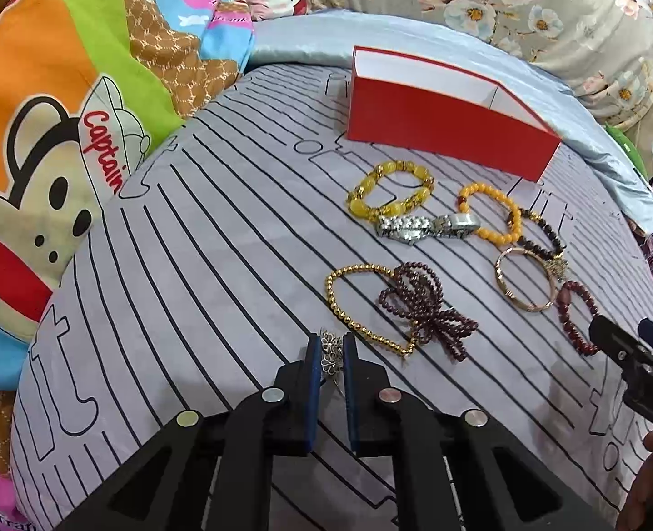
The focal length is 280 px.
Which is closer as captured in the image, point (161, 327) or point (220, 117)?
point (161, 327)

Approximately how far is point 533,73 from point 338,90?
108.9 cm

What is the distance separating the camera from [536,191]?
9.32 inches

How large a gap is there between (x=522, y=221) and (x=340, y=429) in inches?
9.01

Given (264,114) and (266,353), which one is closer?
(266,353)

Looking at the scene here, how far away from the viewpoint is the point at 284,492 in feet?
0.31

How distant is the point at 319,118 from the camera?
0.27m

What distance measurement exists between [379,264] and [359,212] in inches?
1.64

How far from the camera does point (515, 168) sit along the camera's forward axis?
23.9cm

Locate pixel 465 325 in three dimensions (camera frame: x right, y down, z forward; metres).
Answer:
(0.072, 0.031, 0.131)

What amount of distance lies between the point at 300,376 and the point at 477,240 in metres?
0.17

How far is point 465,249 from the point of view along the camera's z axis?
0.18 m

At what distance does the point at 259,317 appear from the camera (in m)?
0.14

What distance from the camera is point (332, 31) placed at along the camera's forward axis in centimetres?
48.8

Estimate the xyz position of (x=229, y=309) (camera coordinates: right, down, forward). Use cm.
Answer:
(-5.3, 2.4, 14.6)

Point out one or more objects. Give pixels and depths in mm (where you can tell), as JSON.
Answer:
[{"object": "silver watch", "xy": [426, 227], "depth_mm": 183}, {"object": "yellow amber bracelet", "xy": [390, 191]}, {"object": "gold bead bracelet", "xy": [362, 304]}, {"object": "silver flower-link bracelet", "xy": [331, 357]}]

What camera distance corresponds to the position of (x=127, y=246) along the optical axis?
0.531 ft
